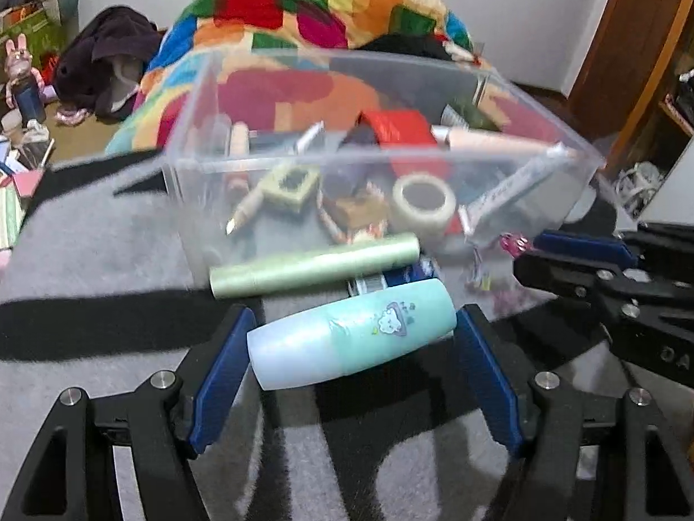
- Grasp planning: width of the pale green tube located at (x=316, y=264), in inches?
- 0.7 in.
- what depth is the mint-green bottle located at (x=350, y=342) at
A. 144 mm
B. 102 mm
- B
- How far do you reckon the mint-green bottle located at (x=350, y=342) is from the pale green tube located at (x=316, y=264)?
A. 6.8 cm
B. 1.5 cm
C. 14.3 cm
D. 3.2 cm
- A
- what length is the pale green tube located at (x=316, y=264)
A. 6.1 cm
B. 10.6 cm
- B
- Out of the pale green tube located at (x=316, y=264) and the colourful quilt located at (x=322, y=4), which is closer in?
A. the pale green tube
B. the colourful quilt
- A
